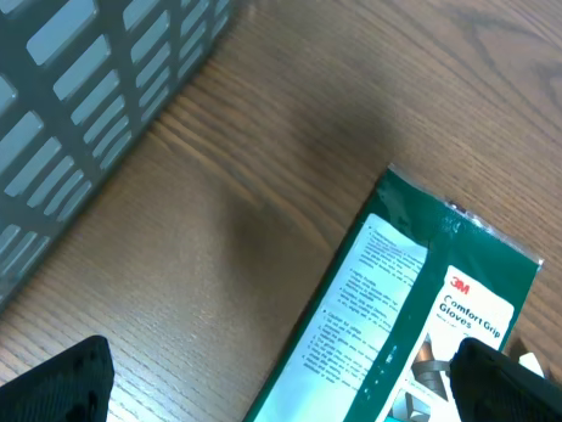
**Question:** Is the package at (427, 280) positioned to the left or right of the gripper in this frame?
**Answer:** right

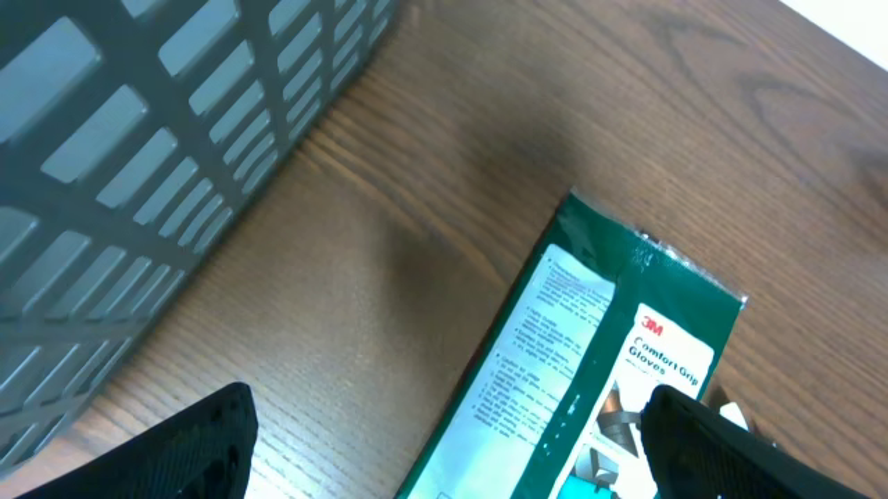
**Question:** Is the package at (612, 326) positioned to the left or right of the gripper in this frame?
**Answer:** right

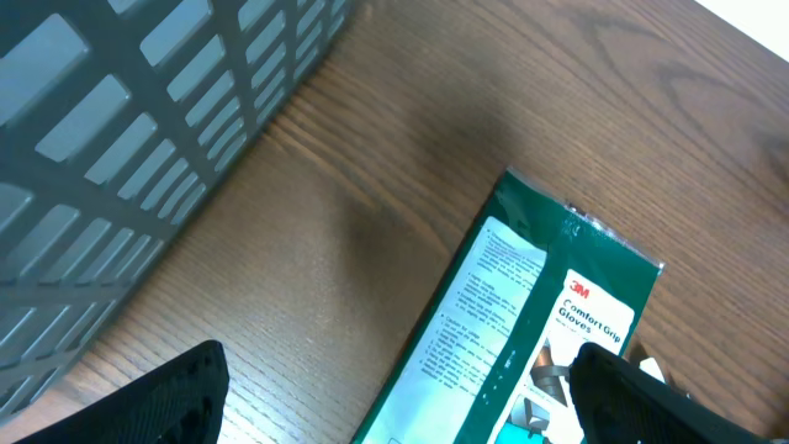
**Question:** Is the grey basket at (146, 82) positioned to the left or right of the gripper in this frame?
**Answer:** left

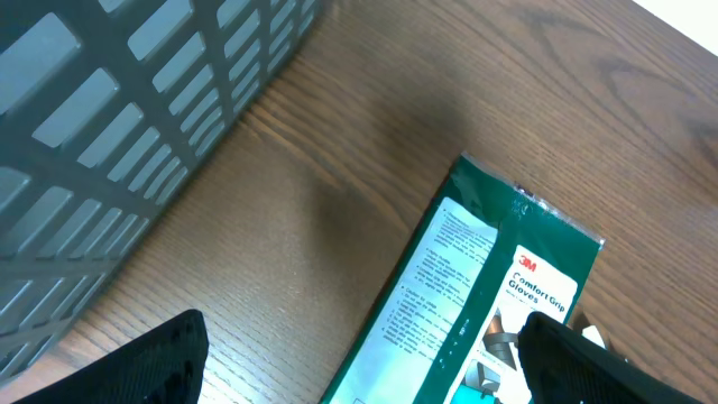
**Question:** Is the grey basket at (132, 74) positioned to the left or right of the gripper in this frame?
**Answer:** left

